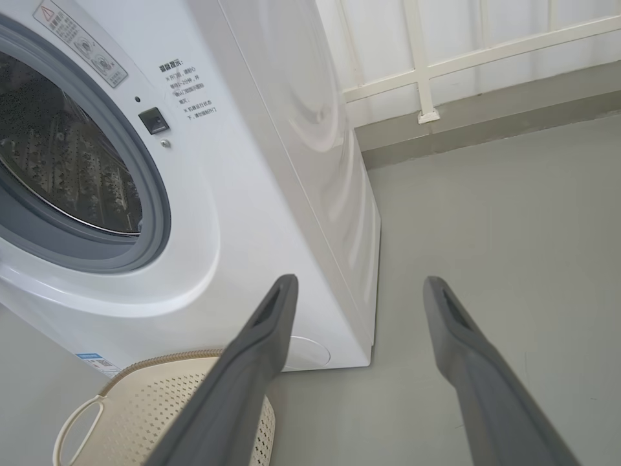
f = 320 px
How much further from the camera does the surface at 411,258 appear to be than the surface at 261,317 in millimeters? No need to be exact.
595

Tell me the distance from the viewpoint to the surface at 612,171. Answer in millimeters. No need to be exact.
630

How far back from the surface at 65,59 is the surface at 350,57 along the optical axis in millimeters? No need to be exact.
690

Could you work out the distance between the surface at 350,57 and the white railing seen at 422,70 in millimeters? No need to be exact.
230

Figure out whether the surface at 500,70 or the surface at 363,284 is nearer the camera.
surface at 363,284

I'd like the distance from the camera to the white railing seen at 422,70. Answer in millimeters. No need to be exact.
951

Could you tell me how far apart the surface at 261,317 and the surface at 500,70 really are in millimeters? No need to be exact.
1236

